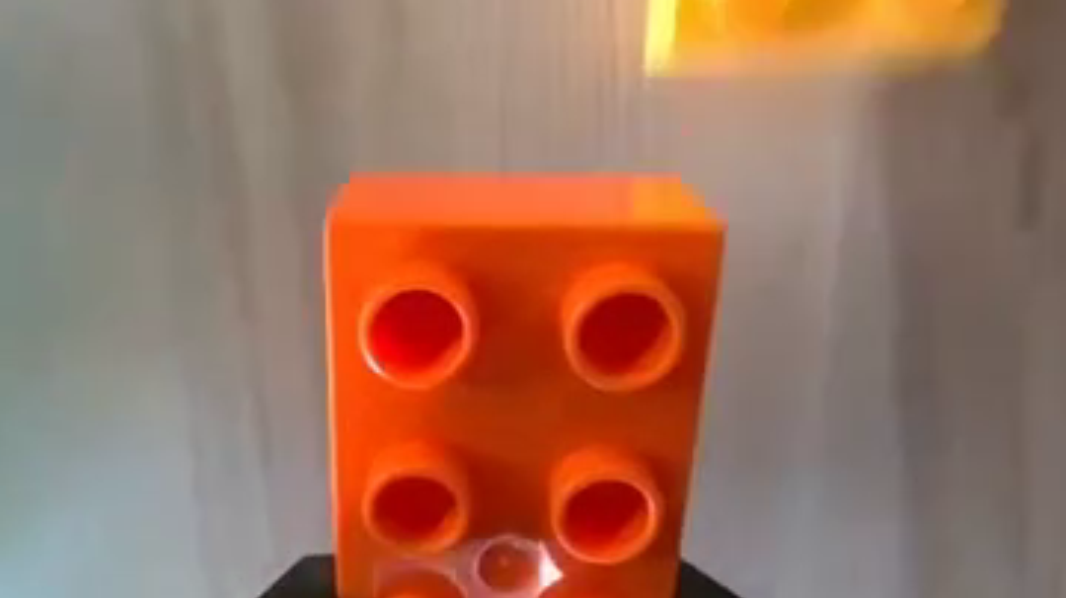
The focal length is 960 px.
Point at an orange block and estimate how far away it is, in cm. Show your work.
Position in the image: (519, 285)
Edges: (336, 501), (685, 501)
Size in pixels = 685 - 336 = 349 px
Real size ≈ 3.0 cm
Distance = focal length * real size / size in pixels = 960 * 3.0 / 349 = 8.3 cm
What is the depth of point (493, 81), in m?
0.120
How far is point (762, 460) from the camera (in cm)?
13.0
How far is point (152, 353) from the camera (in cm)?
13.6
